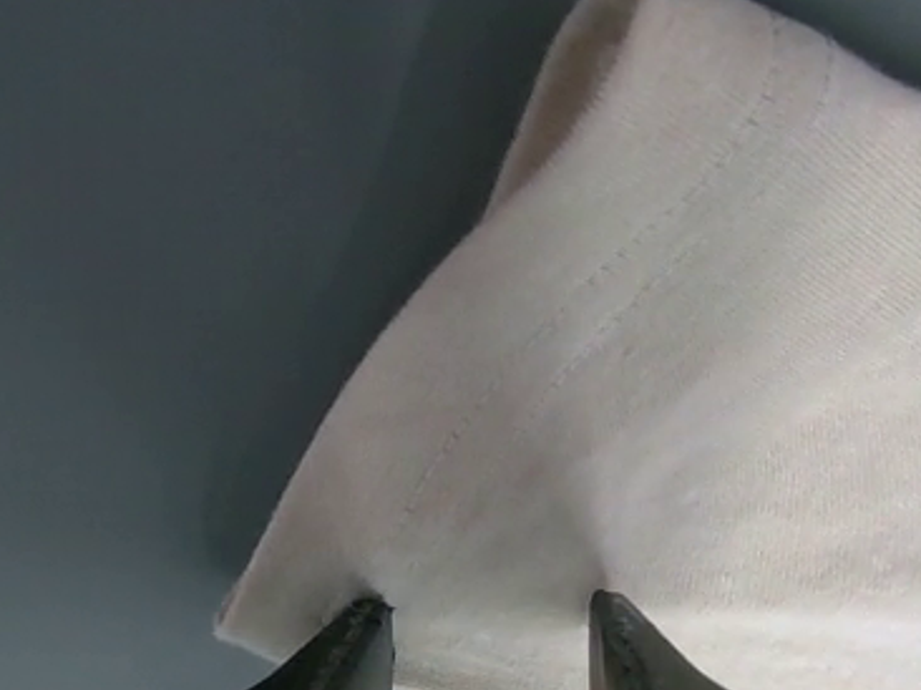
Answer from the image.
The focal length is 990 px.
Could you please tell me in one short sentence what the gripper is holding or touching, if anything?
The gripper's fingertips appear to be touching a piece of pale fabric.
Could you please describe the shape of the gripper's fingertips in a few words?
Narrow, with rounded tips
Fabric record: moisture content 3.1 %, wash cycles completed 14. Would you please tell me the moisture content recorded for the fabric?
The recorded moisture content of the fabric is 3.1 %.
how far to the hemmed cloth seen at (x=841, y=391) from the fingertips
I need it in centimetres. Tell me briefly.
roughly 6.1 cm
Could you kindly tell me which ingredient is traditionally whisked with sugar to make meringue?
Egg whites
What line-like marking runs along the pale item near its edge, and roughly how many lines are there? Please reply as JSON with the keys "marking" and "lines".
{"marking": "stitching", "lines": 2}
